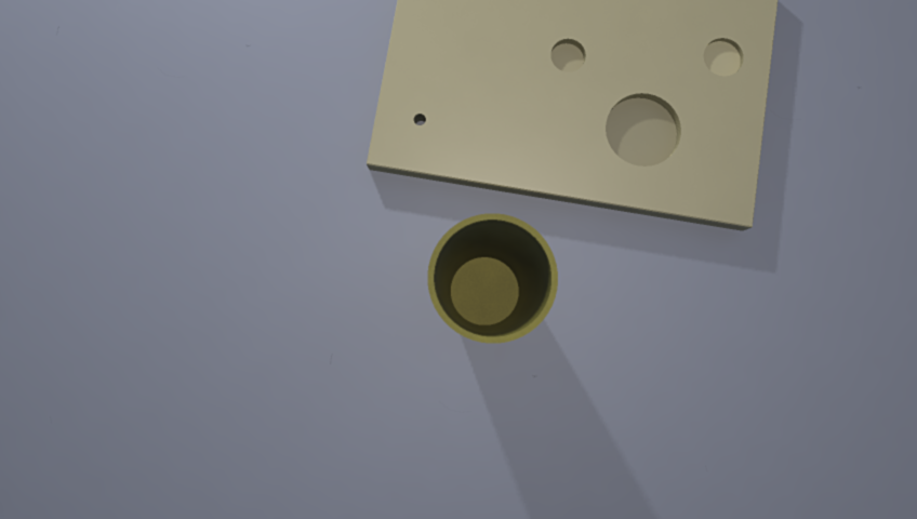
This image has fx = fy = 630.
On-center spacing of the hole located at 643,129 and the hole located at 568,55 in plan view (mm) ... 52
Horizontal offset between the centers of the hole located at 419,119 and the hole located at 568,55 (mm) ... 80
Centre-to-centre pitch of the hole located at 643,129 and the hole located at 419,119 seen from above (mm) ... 108
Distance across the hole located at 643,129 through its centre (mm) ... 37
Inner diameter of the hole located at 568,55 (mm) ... 17
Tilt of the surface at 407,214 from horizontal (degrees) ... 0
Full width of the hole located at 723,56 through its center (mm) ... 20
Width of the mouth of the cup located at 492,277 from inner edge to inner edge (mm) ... 43
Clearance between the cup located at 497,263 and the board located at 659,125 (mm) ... 31
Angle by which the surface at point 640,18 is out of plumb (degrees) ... 90
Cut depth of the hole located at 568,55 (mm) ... 5
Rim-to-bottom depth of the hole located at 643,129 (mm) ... 6
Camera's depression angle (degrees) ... 83
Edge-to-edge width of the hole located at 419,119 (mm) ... 6
